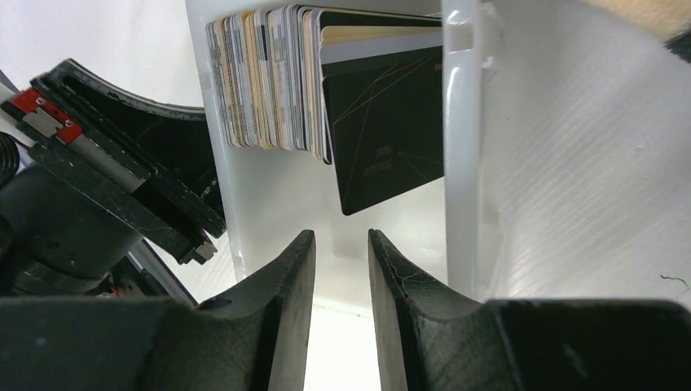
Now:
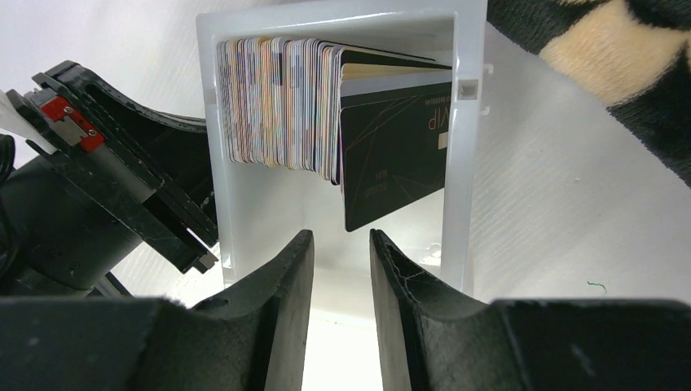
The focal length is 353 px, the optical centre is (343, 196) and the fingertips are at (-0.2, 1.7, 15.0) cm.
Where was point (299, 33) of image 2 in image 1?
[279, 2]
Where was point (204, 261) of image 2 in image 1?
[202, 251]
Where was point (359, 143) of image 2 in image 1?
[350, 116]
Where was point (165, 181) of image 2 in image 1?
[159, 170]
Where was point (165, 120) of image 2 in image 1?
[153, 108]
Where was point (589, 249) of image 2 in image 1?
[661, 234]
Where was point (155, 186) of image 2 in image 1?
[143, 175]
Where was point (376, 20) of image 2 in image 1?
out of view
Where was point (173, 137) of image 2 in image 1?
[169, 126]
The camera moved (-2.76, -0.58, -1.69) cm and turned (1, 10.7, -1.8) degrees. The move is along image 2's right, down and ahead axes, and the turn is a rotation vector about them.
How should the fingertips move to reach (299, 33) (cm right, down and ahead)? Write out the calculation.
In image 1: (279, 2)
Lens distortion: small
Corrected for the turn = (279, 2) rotated by (-1, -10.7, 1.8) degrees = (215, -3)
Parallax in x = 215 − 299 = -84 px
Pixels from centre = 215 − 343 = -128 px
Depth = (focal length × move right − pixels from centre × move ahead) ÷ parallax = (353 × (-2.76) − (-128) × (-1.69)) ÷ (-84) = (-974.28 − 216.32) ÷ (-84) = -1190.6 ÷ (-84) = 14.2 cm
Right of the camera = (x − centre x) × depth ÷ focal length = (299 − 343) × 14.2 ÷ 353 = -1.8 cm
Down from the camera = (y − centre y) × depth ÷ focal length = (33 − 196) × 14.2 ÷ 353 = -6.6 cm
Offset = (right, down, depth) − fingertips = (-1.8, -6.6, 14.2) − (-0.2, 1.7, 15.0) = (-1.6, -8.3, -0.8) cm
Between the fingers? no
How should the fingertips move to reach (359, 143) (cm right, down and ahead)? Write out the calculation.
In image 1: (350, 116)
Lens distortion: small
Corrected for the turn = (350, 116) rotated by (-1, -10.7, 1.8) degrees = (286, 121)
Parallax in x = 286 − 359 = -73 px
Pixels from centre = 286 − 343 = -57 px
Depth = (focal length × move right − pixels from centre × move ahead) ÷ parallax = (353 × (-2.76) − (-57) × (-1.69)) ÷ (-73) = (-974.28 − 96.33) ÷ (-73) = -1070.61 ÷ (-73) = 14.7 cm
Right of the camera = (x − centre x) × depth ÷ focal length = (359 − 343) × 14.7 ÷ 353 = 0.7 cm
Down from the camera = (y − centre y) × depth ÷ focal length = (143 − 196) × 14.7 ÷ 353 = -2.2 cm
Offset = (right, down, depth) − fingertips = (0.7, -2.2, 14.7) − (-0.2, 1.7, 15.0) = (0.9, -3.9, -0.3) cm
Between the fingers? no
